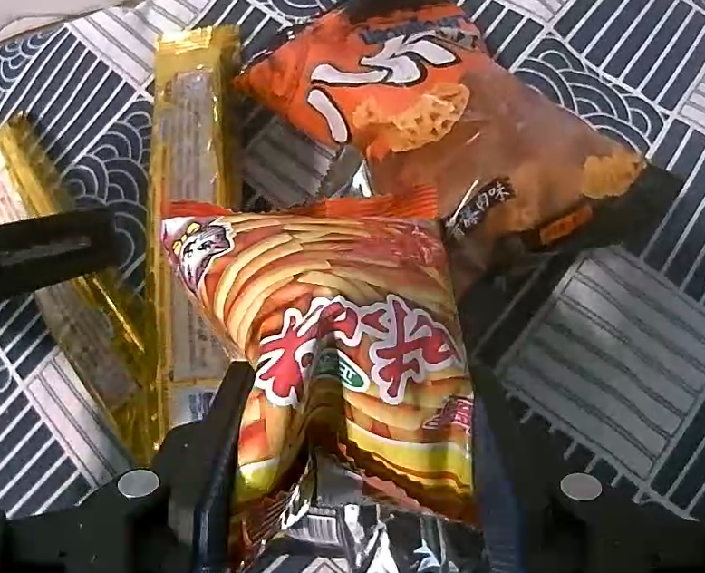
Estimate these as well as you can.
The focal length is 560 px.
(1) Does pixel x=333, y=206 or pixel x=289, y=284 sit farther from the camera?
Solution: pixel x=333, y=206
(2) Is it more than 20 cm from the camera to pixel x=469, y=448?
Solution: no
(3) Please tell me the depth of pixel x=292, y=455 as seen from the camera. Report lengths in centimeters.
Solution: 9.2 cm
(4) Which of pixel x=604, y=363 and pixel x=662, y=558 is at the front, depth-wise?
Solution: pixel x=662, y=558
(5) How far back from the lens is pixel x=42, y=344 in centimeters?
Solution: 23.7 cm
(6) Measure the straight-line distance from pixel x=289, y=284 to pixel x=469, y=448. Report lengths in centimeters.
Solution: 4.5 cm
